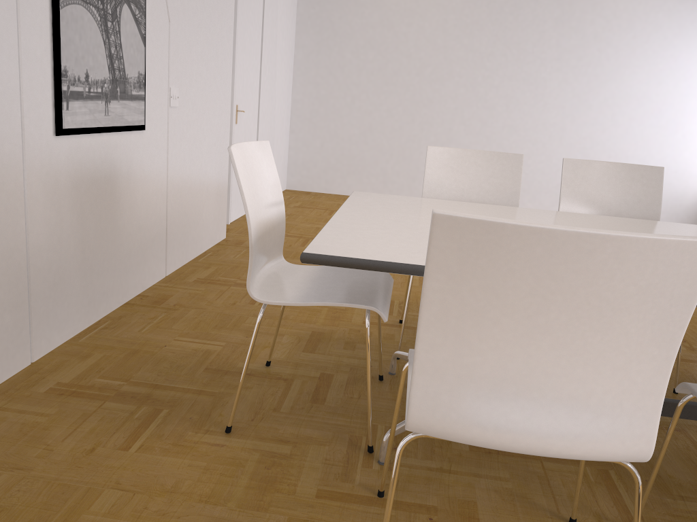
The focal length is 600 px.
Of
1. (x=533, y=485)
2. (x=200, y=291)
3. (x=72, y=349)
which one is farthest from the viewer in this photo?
(x=200, y=291)

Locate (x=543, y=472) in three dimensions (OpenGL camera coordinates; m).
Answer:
(0.62, -0.72, -1.93)

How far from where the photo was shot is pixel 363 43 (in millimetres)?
7115

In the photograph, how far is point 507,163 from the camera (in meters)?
2.97

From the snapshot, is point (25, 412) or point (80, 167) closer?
point (25, 412)

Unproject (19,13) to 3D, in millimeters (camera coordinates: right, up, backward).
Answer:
(-1136, 811, -2084)

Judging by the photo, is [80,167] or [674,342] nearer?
[674,342]

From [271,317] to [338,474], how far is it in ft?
4.48

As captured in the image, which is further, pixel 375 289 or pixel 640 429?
pixel 375 289

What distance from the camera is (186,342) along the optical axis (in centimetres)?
270

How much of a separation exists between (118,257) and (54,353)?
0.66 m

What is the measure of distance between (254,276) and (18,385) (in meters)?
0.98

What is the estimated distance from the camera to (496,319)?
1089 millimetres

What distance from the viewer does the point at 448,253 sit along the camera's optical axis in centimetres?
105

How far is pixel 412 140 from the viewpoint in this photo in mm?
7297

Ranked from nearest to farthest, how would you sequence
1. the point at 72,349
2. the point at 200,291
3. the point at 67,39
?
the point at 67,39
the point at 72,349
the point at 200,291

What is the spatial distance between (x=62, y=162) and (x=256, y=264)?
3.25ft

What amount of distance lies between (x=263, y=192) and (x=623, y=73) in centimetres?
610

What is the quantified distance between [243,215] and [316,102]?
2.29m

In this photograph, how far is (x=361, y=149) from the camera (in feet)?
24.3

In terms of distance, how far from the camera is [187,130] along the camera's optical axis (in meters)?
3.71

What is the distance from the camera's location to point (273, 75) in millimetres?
6377

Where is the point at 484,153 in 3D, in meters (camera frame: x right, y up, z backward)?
(0.68, 0.47, -3.00)
